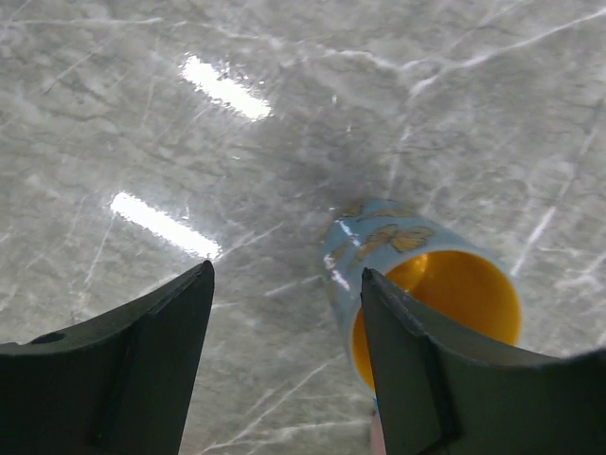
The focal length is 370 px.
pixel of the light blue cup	417,276
